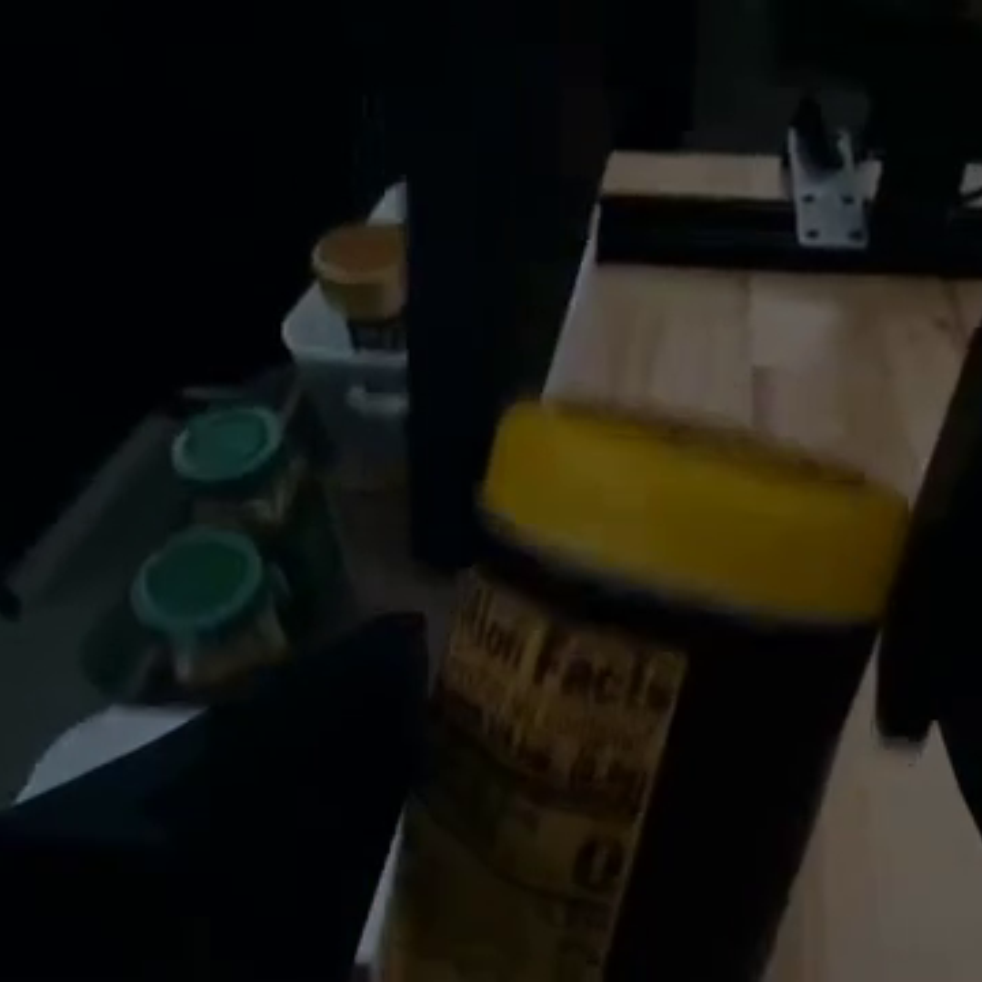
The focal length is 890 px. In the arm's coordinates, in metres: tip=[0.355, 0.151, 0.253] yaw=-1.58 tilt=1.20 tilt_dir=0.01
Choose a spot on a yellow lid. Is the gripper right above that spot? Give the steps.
Yellow lid: pixel (691, 508)
Going straight down, the gripper lands at: (690, 653)
Error right in the image ~ -0.001 m
Error up in the image ~ -0.010 m (as if seen from straight overhead; perspective puts the point's pixel above the landing spot)
Image right, in the arm's axes = (cos(yaw), sin(yaw)) = (cos(-1.58), sin(-1.58)) = (-0.009, -1.000)
Image up, in the arm's axes = (-sin(yaw), cos(yaw)) = (1.000, -0.009)
Move = error right * image right + error up * image up = -0.001 * (-0.009, -1.000) + (-0.010) * (1.000, -0.009) = (-0.010, 0.001) m
Goal = tip + move = (0.355, 0.151) + (-0.010, 0.001) = (0.345, 0.152) m
Length of the move = sqrt((-0.010)**2 + 0.001**2) = 0.010 m
Lined up (within 0.02 m)? 0.010 < 0.02, so yes
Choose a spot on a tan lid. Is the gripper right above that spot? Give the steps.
Tan lid: pixel (358, 257)
Going straight down, the gripper lands at: (690, 653)
Error right in the image ~ -0.145 m
Error up in the image ~ 0.350 m
Image right, in the arm's axes = (cos(yaw), sin(yaw)) = (cos(-1.58), sin(-1.58)) = (-0.009, -1.000)
Image up, in the arm's axes = (-sin(yaw), cos(yaw)) = (1.000, -0.009)
Move = error right * image right + error up * image up = -0.145 * (-0.009, -1.000) + 0.350 * (1.000, -0.009) = (0.351, 0.142) m
Goal = tip + move = (0.355, 0.151) + (0.351, 0.142) = (0.706, 0.293) m
Length of the move = sqrt(0.351**2 + 0.142**2) = 0.379 m
Lined up (within 0.02 m)? 0.379 >= 0.02, so no
